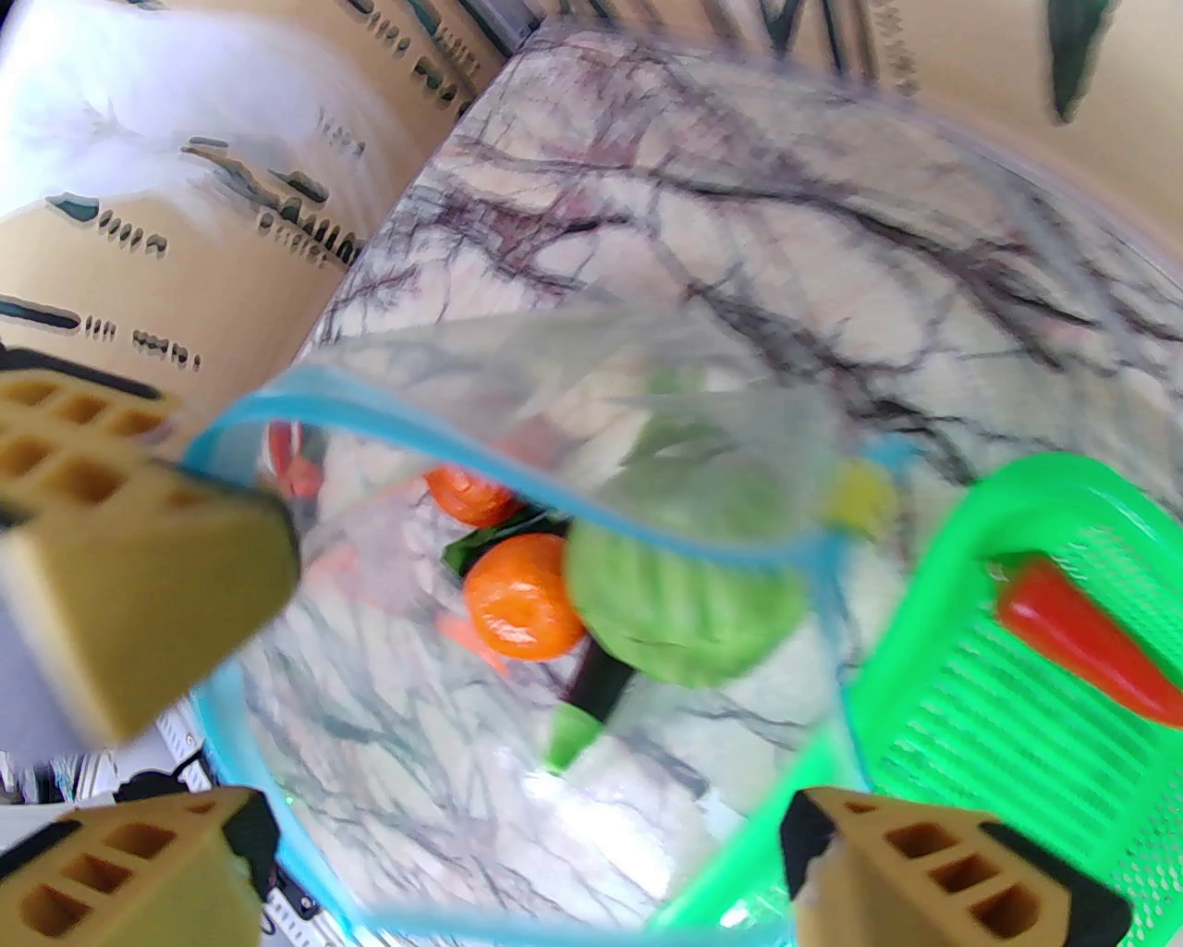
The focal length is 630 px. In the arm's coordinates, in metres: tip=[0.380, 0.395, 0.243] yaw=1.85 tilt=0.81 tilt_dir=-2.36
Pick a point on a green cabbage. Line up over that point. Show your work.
Green cabbage: at (684, 610)
Going straight down, the gripper lands at: (749, 656)
Gap right in the picture ≈ -0.004 m
Gap up in the picture ≈ 0.027 m
Picture right, in the arm's axes = (cos(yaw), sin(yaw)) = (cos(1.85), sin(1.85)) = (-0.276, 0.961)
Picture up, in the arm's axes = (-sin(yaw), cos(yaw)) = (-0.961, -0.276)
Move = gap right * picture right + gap up * picture up = -0.004 * (-0.276, 0.961) + 0.027 * (-0.961, -0.276) = (-0.025, -0.011) m
Target = tip + move = (0.380, 0.395) + (-0.025, -0.011) = (0.355, 0.384) m
Distance to move = sqrt((-0.025)^2 + (-0.011)^2) = 0.027 m
Lined up before moving (within 0.02 m)? 0.027 >= 0.02, so no
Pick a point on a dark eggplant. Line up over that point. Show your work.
Dark eggplant: at (602, 684)
Going straight down, the gripper lands at: (749, 656)
Gap right in the picture ≈ -0.051 m
Gap up in the picture ≈ -0.003 m
Picture right, in the arm's axes = (cos(yaw), sin(yaw)) = (cos(1.85), sin(1.85)) = (-0.276, 0.961)
Picture up, in the arm's axes = (-sin(yaw), cos(yaw)) = (-0.961, -0.276)
Move = gap right * picture right + gap up * picture up = -0.051 * (-0.276, 0.961) + (-0.003) * (-0.961, -0.276) = (0.017, -0.048) m
Target = tip + move = (0.380, 0.395) + (0.017, -0.048) = (0.397, 0.347) m
Distance to move = sqrt(0.017^2 + (-0.048)^2) = 0.051 m
Lined up before moving (within 0.02 m)? 0.051 >= 0.02, so no
